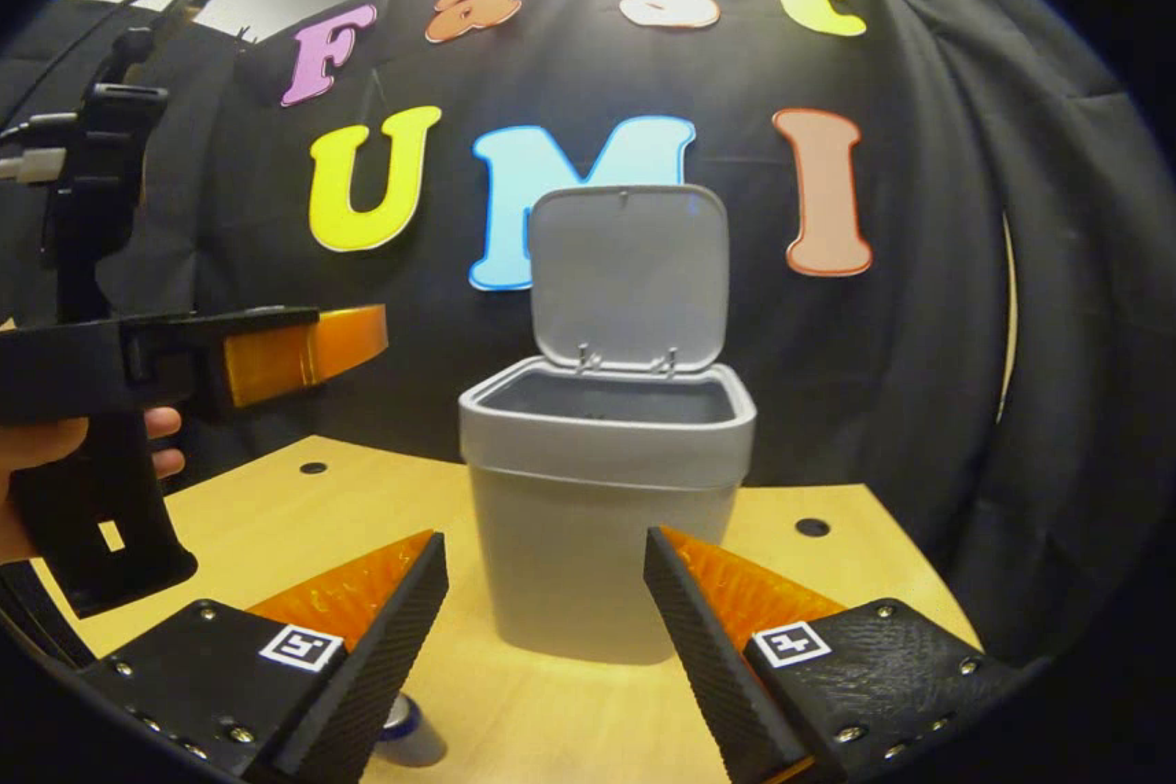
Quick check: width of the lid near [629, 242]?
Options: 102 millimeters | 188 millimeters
188 millimeters
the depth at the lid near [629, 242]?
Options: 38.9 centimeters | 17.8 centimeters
38.9 centimeters
